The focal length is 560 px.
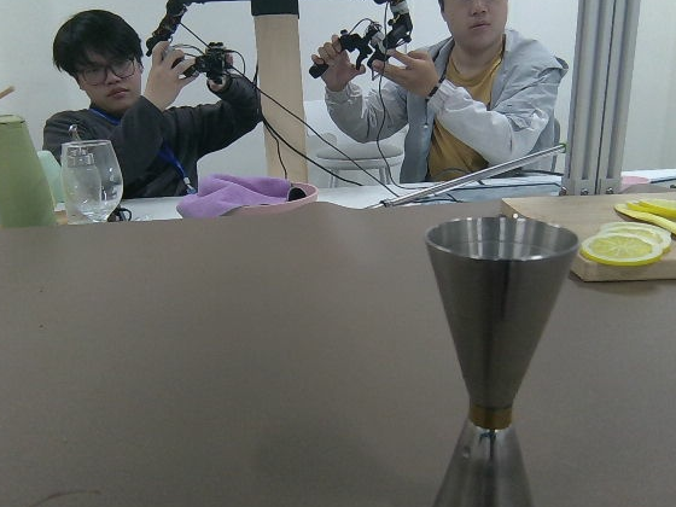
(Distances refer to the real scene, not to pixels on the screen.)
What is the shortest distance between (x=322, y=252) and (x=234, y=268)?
88 mm

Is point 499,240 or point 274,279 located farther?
point 274,279

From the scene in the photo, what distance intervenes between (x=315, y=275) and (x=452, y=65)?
111.6 cm

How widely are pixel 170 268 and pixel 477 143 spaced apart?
38.10 inches

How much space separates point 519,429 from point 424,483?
63 mm

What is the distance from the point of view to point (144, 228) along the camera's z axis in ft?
2.206

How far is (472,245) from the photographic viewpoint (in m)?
0.195

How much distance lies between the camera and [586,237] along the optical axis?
1.659 feet

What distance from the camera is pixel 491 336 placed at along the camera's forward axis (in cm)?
17.1

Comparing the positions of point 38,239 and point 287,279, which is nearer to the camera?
point 287,279

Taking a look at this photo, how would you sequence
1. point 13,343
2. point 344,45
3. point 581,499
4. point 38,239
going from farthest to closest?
point 344,45
point 38,239
point 13,343
point 581,499

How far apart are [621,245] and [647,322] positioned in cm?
9.8

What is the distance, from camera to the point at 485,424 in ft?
0.630

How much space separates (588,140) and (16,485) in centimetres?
67.8

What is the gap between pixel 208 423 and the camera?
28.5 cm

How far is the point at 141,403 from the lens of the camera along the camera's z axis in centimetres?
30.5

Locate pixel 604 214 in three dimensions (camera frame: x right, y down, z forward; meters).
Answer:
(0.274, -0.040, 0.578)

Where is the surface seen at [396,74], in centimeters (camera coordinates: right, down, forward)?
(13.5, -41.4, 130.8)

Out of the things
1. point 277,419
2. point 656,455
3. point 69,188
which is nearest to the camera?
point 656,455

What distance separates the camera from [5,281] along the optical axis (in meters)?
0.507

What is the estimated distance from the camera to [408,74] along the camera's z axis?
1296 millimetres

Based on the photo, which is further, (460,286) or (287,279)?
(287,279)

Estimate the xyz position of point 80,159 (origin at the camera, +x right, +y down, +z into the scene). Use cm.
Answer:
(-34.9, -12.6, 76.3)
